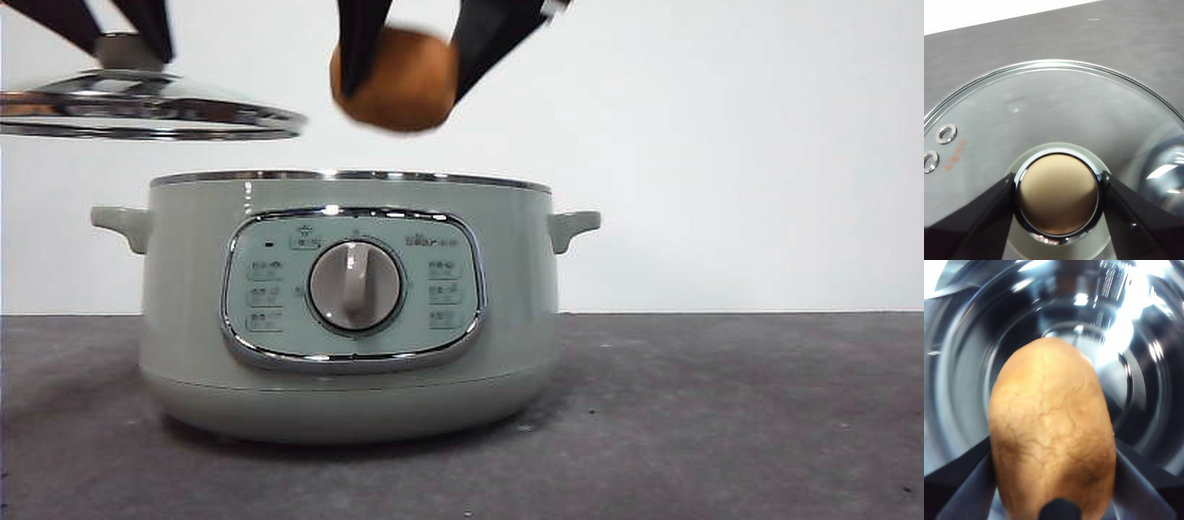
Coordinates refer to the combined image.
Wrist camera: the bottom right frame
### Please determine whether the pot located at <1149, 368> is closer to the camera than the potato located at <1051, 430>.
nope

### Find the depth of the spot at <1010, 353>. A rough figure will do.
28 centimetres

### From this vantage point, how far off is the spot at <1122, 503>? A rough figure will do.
10 centimetres

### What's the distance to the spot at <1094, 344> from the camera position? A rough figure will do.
29 centimetres

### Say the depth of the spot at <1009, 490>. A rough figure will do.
9 centimetres

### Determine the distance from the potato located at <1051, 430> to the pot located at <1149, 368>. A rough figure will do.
21 centimetres

